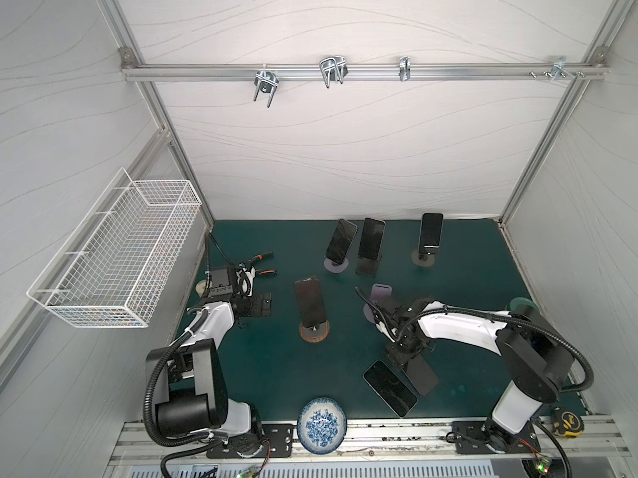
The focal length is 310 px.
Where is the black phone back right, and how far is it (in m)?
(432, 227), 1.053 m
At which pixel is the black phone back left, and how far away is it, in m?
(339, 245), 1.297 m
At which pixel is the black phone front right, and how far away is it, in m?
(399, 397), 1.049 m
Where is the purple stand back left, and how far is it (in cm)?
(332, 266), 110.6 cm
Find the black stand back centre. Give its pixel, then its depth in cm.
(367, 267), 111.1 cm
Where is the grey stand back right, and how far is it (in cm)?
(421, 259), 112.9 cm
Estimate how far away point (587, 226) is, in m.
0.862
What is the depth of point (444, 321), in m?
0.593
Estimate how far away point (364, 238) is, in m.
1.047
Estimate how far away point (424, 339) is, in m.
0.648
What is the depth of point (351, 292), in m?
0.777
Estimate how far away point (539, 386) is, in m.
0.468
